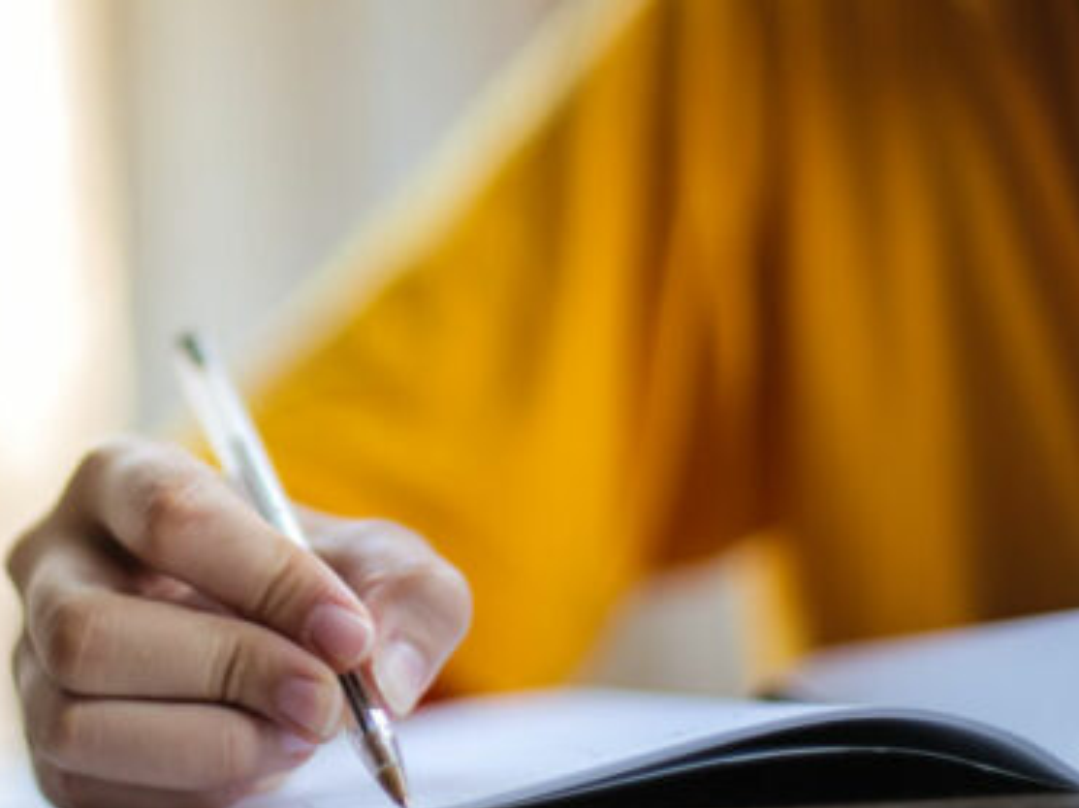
Seen from the camera, the pen lies at a depth of 0.482 meters.
